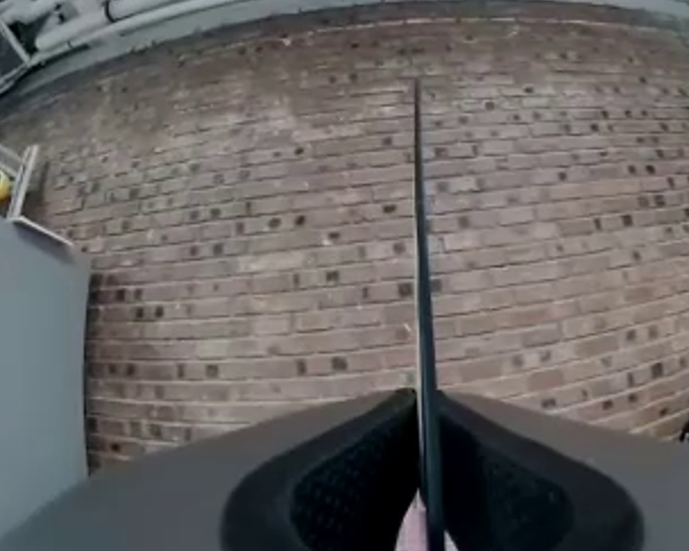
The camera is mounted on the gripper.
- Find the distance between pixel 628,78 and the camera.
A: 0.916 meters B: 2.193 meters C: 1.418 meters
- A
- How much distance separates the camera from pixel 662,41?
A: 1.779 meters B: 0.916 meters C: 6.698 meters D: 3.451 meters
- B
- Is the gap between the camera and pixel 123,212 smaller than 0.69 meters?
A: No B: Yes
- A
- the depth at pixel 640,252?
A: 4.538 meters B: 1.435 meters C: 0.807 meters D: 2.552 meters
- C
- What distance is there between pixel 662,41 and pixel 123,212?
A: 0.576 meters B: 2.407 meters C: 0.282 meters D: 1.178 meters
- B
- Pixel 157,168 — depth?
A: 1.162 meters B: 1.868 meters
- A
